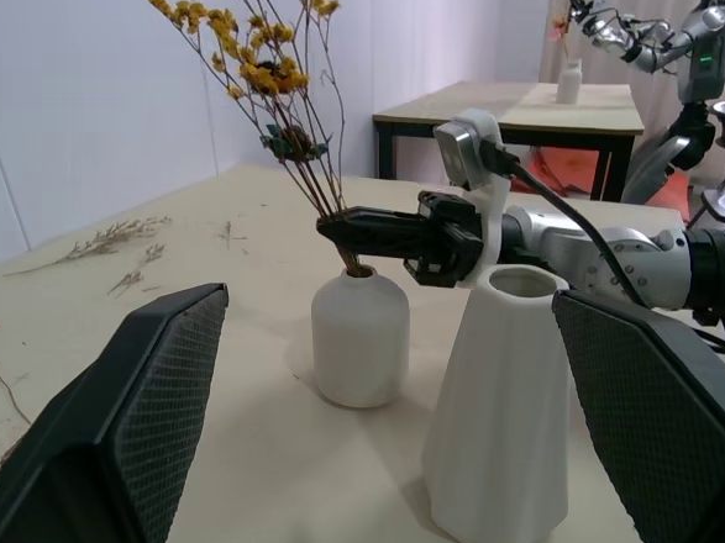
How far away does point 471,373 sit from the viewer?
226 mm

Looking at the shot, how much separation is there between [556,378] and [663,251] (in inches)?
6.36

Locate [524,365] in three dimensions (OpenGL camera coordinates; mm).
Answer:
(71, -41, -212)

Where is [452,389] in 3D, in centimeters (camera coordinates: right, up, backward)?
(4.4, -5.8, -24.0)

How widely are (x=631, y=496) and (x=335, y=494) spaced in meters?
0.235

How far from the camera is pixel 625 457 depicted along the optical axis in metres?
0.076

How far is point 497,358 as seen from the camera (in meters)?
0.213

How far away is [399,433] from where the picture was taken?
323 mm

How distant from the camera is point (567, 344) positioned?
0.325ft

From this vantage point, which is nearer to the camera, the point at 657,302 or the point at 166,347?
the point at 166,347

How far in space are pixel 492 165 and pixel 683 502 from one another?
244 mm

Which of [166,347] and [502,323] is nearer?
[166,347]

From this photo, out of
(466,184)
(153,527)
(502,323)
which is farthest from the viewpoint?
(466,184)

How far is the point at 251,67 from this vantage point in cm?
27.3

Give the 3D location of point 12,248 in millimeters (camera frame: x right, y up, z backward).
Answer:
(-419, 27, -570)

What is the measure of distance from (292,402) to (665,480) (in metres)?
0.309

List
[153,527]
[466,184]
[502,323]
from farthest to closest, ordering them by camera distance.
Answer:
[466,184] > [502,323] > [153,527]

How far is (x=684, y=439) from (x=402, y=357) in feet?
0.904

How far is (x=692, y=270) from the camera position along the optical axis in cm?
31.1

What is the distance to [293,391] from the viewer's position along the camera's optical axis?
36.3cm

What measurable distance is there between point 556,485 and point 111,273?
0.516 meters

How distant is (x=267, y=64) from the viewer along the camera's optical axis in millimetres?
272
